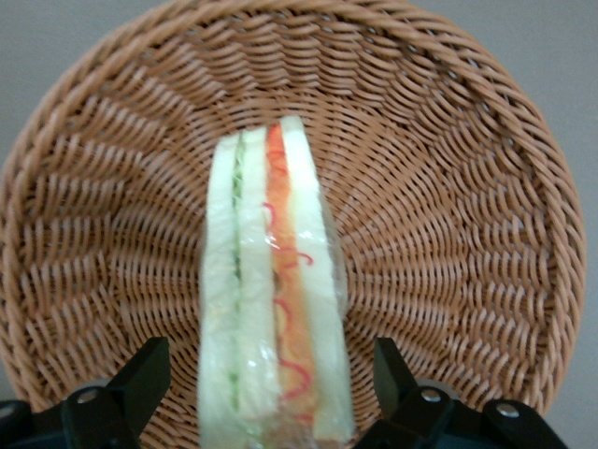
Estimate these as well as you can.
> Give the pixel coordinates of a sandwich.
271,299
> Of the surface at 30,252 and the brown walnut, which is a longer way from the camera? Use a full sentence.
I can't tell, because I don't see any brown walnut.
> Is it more than 7 cm from the camera to the surface at 319,195?
yes
> I want to know how far the surface at 388,35 is from the surface at 338,335. [centimetres] Tell me briefly.
I get 13.7 cm.
